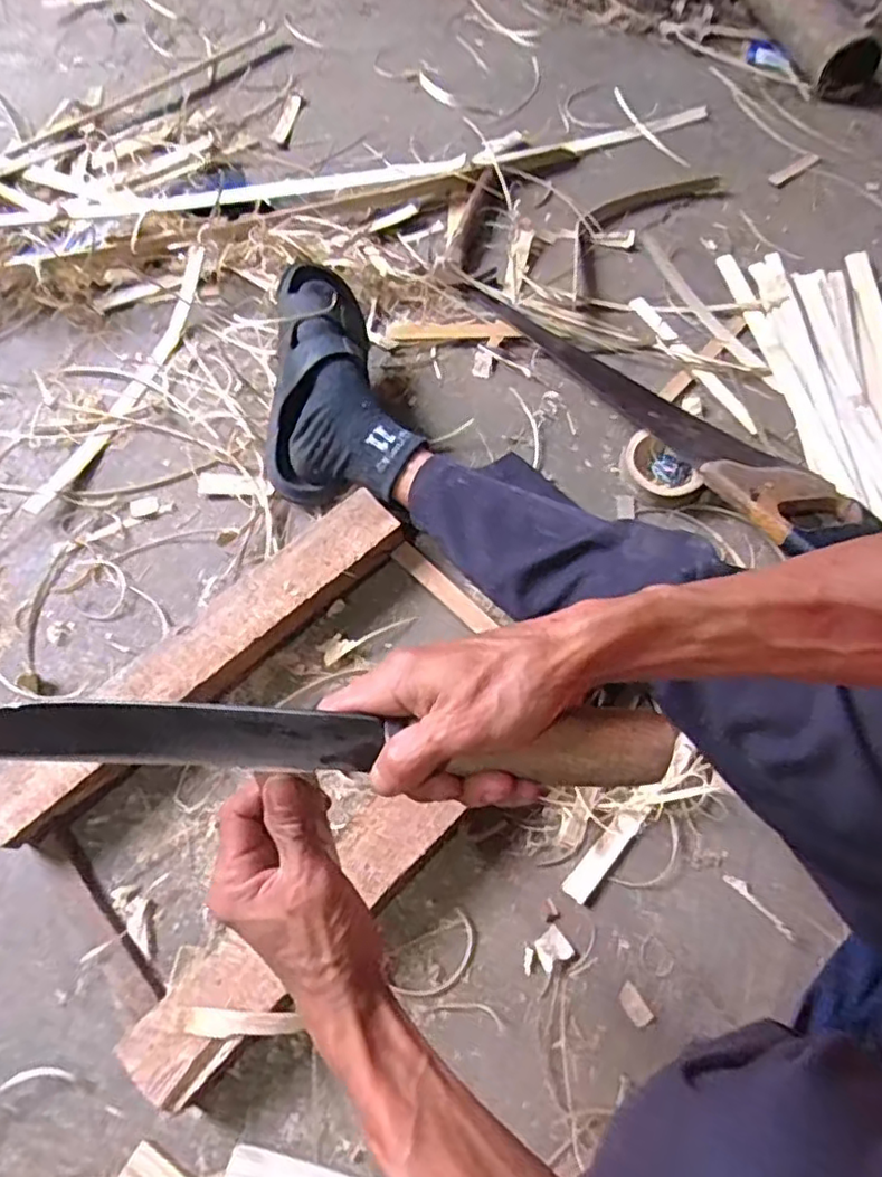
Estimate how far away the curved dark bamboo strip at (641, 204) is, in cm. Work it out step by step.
Edge pixels: (576, 297), (721, 178)
Actual size ≈ 24.1 cm
Size in pixels = √((721 - 576)² + (297 - 178)²) = 188 px
Focal length ≈ 720 px
Distance = focal length · actual size / size in pixels = 720 · 24.1 / 188 = 92.3 cm
